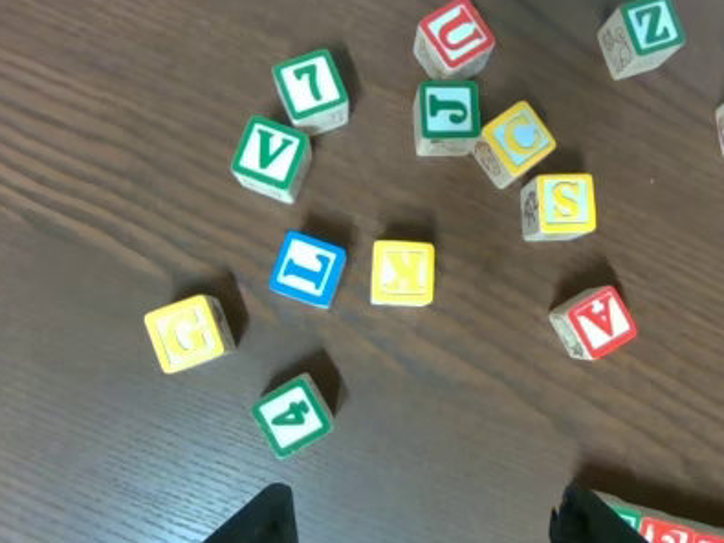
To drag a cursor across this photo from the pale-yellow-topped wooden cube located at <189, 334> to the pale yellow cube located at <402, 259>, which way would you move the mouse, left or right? Right
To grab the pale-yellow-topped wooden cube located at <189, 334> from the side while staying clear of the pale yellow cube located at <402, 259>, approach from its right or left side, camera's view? Left
